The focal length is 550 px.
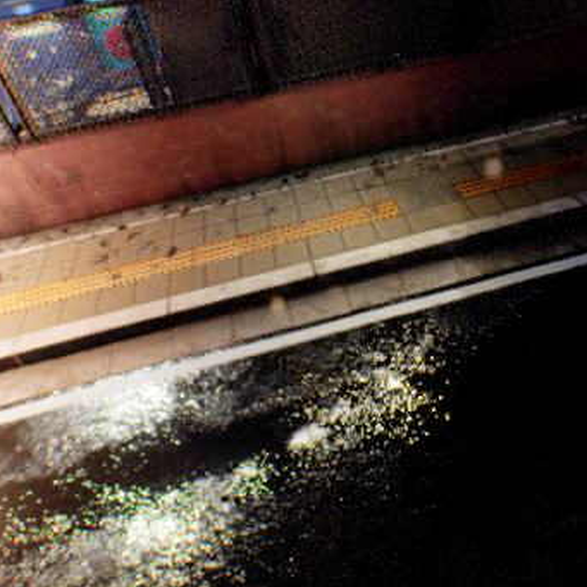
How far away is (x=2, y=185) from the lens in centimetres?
639

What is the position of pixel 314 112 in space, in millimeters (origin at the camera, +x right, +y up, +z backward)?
(261, 2087, -6217)

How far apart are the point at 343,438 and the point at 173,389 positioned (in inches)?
61.8

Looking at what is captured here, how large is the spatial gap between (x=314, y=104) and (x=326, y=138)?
0.46 meters

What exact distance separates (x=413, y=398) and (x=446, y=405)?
255 mm

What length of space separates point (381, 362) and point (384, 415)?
515 mm

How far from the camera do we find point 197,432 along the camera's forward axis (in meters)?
4.50

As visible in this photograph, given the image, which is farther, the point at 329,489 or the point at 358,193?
the point at 358,193

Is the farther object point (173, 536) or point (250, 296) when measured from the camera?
point (250, 296)

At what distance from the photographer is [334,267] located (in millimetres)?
5250

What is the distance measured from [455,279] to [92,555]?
3.52 meters

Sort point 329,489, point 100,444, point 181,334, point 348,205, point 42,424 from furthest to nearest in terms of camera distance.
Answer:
point 348,205
point 181,334
point 42,424
point 100,444
point 329,489

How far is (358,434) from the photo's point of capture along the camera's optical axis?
4.13 metres

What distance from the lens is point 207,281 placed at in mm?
5520

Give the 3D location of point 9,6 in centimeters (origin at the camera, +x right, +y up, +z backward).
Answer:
(-1242, 1285, -2549)

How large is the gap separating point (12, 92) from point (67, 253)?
1.72 metres

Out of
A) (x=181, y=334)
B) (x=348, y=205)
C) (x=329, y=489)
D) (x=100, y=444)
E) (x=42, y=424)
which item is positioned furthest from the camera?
(x=348, y=205)

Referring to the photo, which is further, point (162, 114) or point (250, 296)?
point (162, 114)

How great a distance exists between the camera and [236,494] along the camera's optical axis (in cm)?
403

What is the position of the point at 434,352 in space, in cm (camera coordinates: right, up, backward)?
(119, -48, -451)

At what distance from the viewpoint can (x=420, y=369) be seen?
14.5 feet

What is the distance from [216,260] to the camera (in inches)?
226

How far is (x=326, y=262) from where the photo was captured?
210 inches
